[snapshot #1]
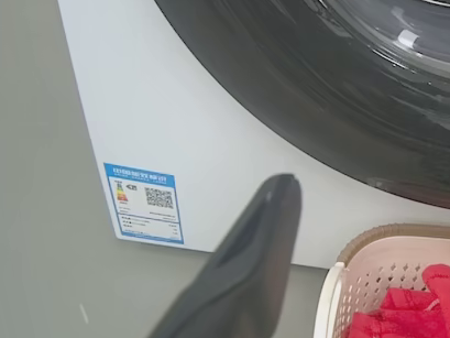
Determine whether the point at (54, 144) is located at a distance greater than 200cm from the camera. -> No.
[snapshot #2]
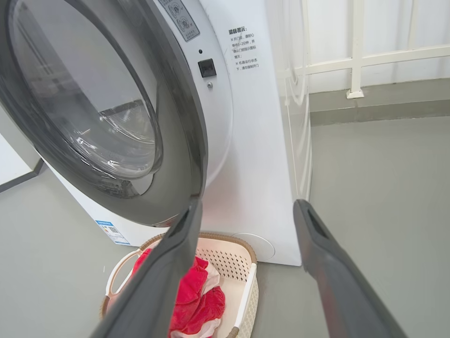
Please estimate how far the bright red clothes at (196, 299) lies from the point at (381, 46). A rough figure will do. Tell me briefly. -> I'd say 123cm.
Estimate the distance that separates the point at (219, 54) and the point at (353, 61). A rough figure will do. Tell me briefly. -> Straight line: 96cm.
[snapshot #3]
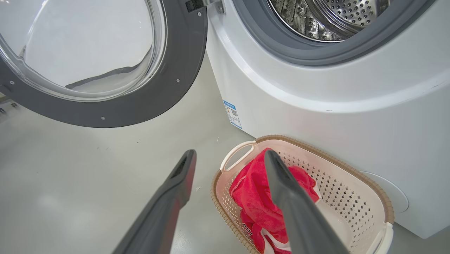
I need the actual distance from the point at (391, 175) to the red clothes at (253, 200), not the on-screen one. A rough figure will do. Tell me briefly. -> The distance is about 24cm.
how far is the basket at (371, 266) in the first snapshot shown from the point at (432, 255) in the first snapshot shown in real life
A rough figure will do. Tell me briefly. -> Around 6cm.
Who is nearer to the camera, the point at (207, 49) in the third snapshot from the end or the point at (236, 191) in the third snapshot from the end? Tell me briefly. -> I'd say the point at (207, 49) in the third snapshot from the end.
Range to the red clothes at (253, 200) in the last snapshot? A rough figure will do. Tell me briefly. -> It's 30cm away.
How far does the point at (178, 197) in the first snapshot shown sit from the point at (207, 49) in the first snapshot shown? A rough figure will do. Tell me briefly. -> It comes to 22cm.
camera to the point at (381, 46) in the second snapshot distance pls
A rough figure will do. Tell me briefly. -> Close to 97cm.
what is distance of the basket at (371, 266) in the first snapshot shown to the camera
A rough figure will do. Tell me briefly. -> 52cm.
